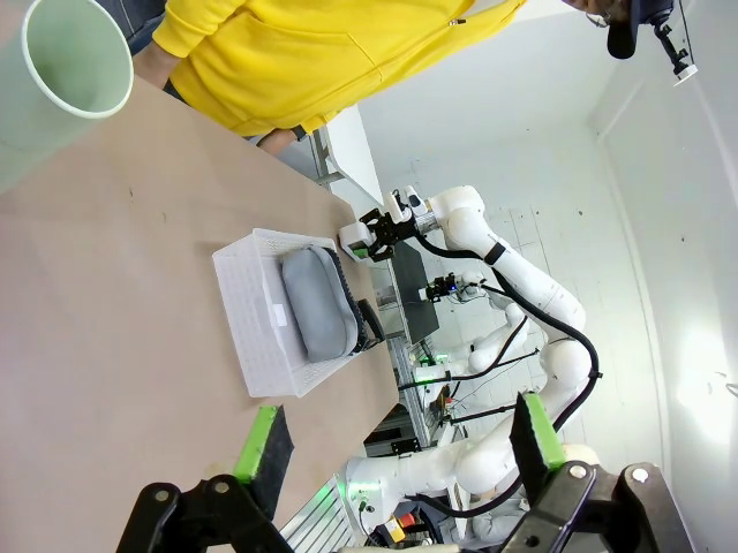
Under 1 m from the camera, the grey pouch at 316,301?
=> Yes.
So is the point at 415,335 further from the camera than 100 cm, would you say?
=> Yes.
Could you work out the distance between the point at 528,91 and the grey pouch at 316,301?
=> That's roughly 276.9 cm.
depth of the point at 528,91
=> Roughly 268.1 cm.
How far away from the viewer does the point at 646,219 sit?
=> The point at 646,219 sits about 275.4 cm away.
